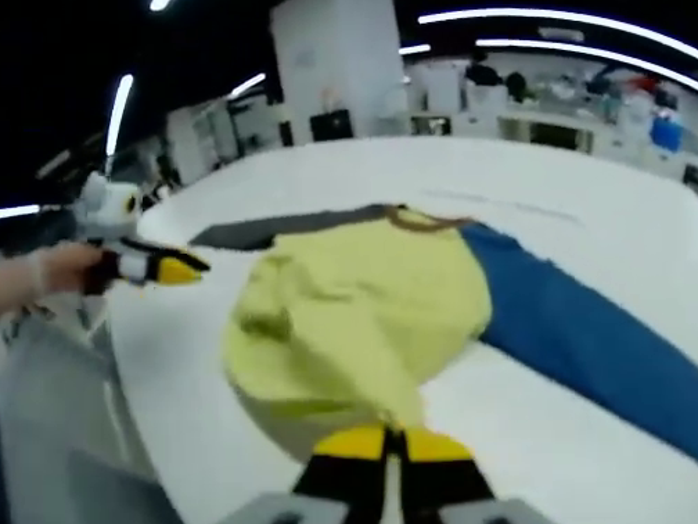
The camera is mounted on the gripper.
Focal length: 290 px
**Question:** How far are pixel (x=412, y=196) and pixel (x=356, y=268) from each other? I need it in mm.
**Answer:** ~252 mm

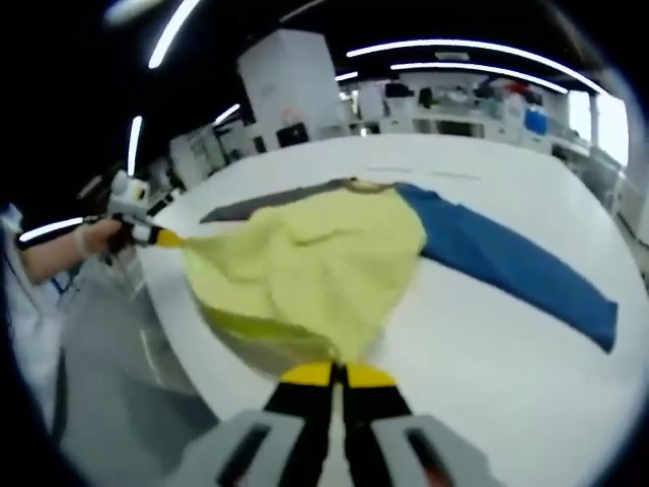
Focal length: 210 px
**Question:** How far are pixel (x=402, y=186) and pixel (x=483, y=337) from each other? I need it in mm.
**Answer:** ~320 mm

